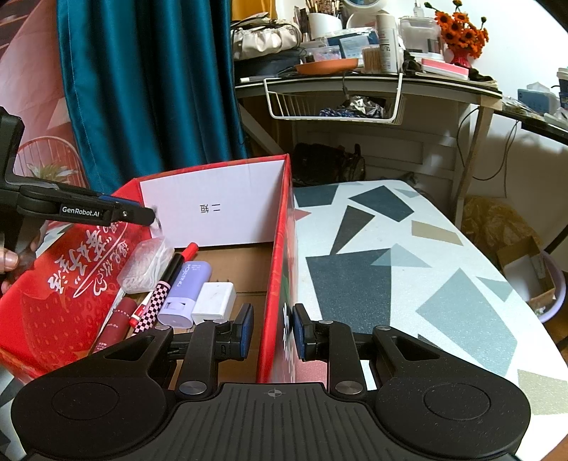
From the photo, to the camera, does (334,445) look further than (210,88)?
No

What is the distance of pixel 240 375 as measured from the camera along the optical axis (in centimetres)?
20.0

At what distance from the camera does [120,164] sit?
0.538 meters

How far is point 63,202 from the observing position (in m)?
0.144

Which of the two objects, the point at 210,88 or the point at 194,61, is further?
the point at 210,88

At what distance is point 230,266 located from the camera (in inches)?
13.25

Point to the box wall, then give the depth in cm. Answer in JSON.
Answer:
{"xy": [280, 248], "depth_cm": 14.1}

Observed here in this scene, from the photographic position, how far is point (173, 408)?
5.0 centimetres

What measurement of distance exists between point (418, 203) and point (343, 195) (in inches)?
5.85

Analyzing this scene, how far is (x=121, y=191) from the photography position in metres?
0.302

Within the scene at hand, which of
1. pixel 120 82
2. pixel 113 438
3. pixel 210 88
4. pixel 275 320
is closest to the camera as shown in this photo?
pixel 113 438

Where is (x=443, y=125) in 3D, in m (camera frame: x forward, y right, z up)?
(0.792, 0.663, 0.480)

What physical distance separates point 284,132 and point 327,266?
90.1 centimetres

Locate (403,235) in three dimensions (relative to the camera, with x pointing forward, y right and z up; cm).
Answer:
(36.2, 19.4, 2.1)

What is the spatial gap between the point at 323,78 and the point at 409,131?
1.900ft

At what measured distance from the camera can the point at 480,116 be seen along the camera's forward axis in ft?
1.270

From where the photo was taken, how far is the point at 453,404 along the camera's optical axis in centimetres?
4.3

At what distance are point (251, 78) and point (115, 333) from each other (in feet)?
2.193
